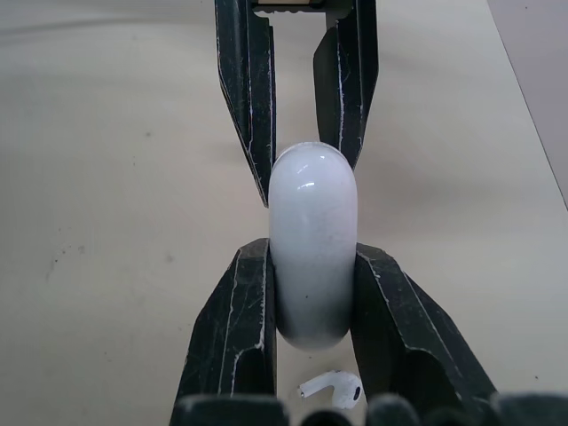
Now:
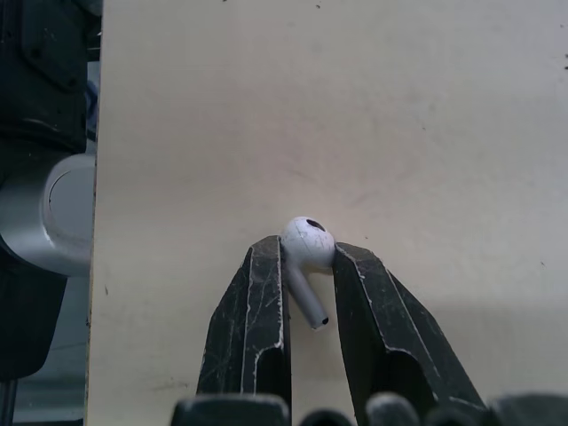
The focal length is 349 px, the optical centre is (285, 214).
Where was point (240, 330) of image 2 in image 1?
on the gripper
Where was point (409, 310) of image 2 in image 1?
on the gripper
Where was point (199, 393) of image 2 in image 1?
on the gripper
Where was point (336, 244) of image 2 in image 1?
moved
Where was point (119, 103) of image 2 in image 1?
out of view
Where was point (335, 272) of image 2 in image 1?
on the gripper
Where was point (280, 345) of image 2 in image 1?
on the gripper
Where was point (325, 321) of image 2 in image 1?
on the gripper
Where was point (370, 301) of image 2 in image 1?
on the gripper
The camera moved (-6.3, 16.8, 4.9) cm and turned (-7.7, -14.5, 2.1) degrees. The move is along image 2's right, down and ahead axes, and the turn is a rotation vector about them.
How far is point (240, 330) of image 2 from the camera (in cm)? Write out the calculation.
In image 1: it moves with the camera, so can't triangulate
Depth ≈ 6.2 cm
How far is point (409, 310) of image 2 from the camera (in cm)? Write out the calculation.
In image 1: it moves with the camera, so can't triangulate
Depth ≈ 6.8 cm
